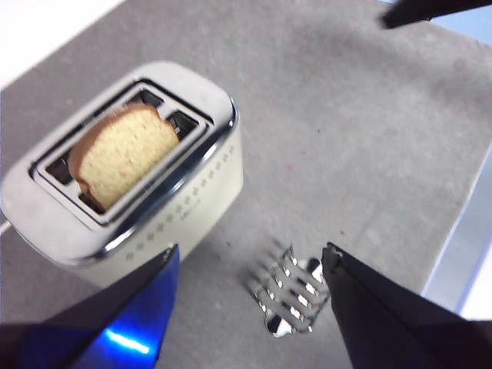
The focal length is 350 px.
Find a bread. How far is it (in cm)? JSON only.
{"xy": [120, 149], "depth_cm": 33.3}
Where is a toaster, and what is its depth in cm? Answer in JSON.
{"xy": [173, 207], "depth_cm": 36.0}
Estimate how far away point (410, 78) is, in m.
0.65
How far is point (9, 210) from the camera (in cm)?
34.0
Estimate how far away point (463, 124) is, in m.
0.60
